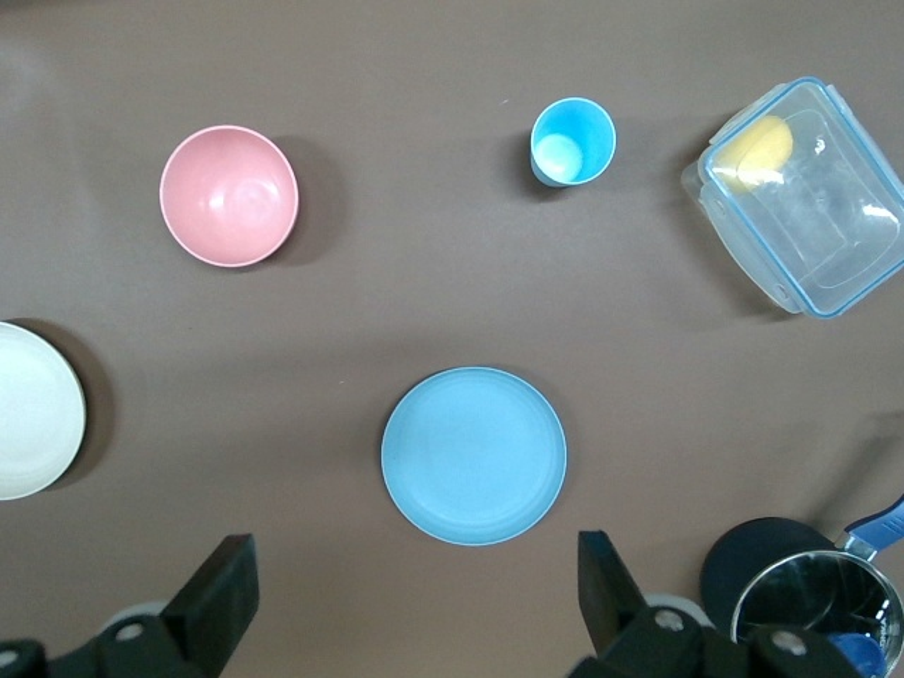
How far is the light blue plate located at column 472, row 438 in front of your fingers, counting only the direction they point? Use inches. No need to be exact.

around 17 inches

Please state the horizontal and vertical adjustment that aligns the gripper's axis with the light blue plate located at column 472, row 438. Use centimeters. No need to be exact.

3 centimeters to the right / 10 centimeters down

